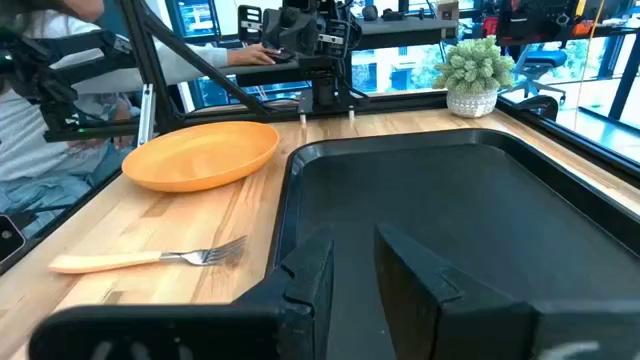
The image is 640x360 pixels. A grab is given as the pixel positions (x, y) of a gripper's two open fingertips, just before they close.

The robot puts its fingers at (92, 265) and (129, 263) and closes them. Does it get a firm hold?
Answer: No

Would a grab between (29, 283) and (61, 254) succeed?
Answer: No

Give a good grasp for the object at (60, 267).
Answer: [[101, 276], [118, 253]]

